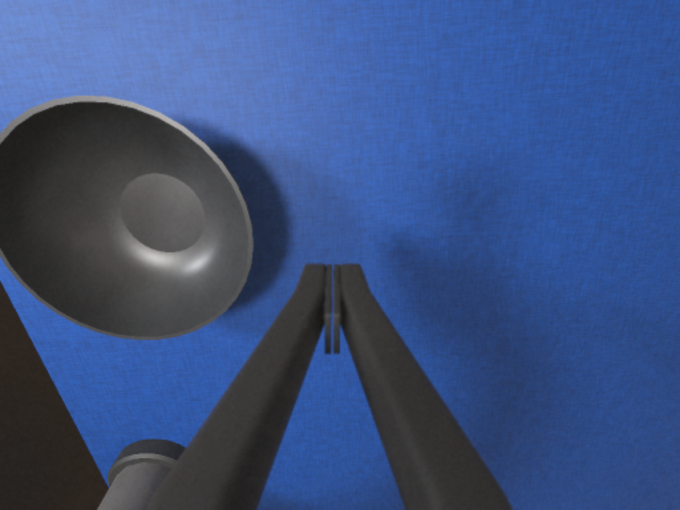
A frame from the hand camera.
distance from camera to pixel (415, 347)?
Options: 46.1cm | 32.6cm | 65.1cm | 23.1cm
32.6cm
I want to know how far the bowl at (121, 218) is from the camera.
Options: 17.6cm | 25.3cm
25.3cm
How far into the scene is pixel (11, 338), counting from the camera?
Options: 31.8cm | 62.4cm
62.4cm
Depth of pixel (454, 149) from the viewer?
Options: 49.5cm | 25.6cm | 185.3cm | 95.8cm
25.6cm
